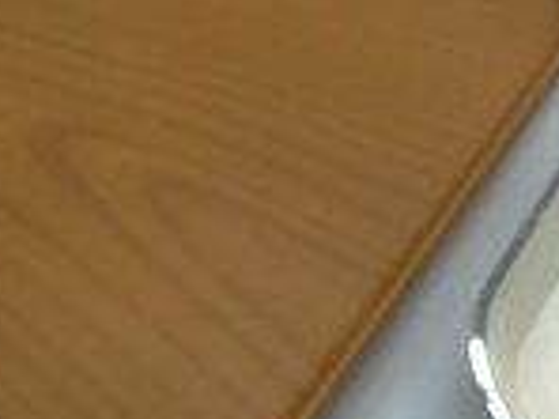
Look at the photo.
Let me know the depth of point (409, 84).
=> It's roughly 215 mm from the lens.
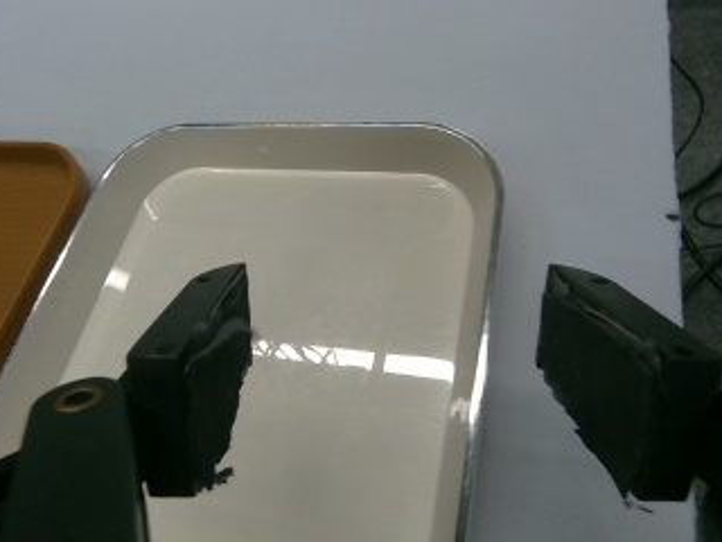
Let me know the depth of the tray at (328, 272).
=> It's roughly 167 mm from the lens.
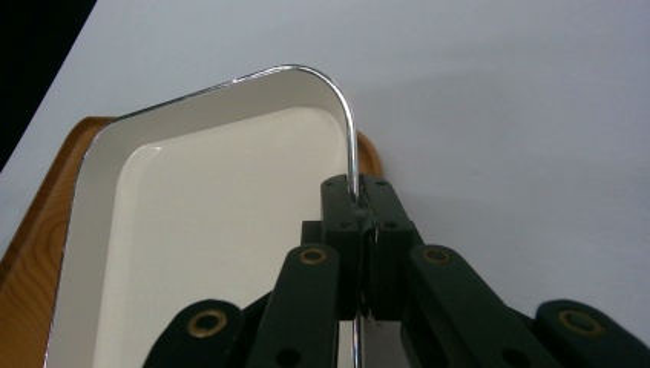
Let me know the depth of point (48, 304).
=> It's roughly 282 mm from the lens.
